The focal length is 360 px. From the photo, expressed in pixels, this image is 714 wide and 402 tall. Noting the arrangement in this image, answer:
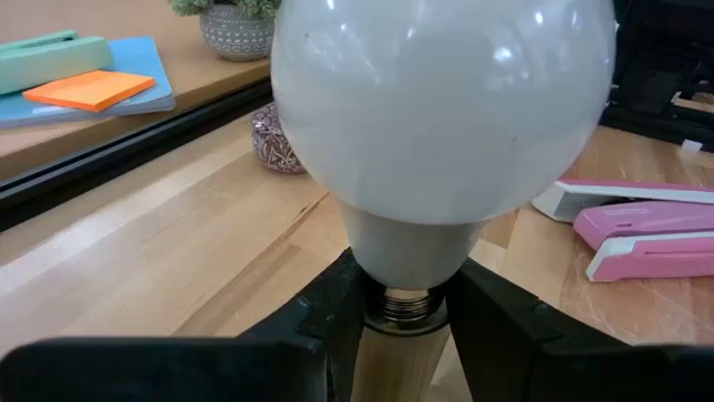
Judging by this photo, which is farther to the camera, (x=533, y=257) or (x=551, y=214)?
(x=551, y=214)

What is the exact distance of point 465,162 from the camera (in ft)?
0.182

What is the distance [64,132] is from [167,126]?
0.088 meters

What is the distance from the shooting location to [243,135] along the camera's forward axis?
1.086ft

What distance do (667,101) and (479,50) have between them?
18.33 inches

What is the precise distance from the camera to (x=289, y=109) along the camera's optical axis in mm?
65

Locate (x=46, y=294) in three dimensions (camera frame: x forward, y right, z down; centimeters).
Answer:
(18.7, -16.4, 4.7)

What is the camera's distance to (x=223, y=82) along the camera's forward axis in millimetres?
421

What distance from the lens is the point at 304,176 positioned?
0.288m

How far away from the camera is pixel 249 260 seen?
21.5 cm

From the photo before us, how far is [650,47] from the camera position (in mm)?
370

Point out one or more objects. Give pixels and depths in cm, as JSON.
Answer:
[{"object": "lightbulb", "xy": [440, 123], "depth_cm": 5.3}]

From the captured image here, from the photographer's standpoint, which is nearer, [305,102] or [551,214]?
[305,102]

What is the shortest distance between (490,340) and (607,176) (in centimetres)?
32.6

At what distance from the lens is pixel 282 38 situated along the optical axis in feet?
0.205

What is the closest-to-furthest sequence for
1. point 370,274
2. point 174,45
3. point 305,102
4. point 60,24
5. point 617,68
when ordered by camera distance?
point 305,102 → point 370,274 → point 617,68 → point 174,45 → point 60,24

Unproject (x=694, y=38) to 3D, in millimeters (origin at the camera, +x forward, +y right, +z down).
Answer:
(339, 316, -157)

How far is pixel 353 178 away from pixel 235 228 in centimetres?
19.2
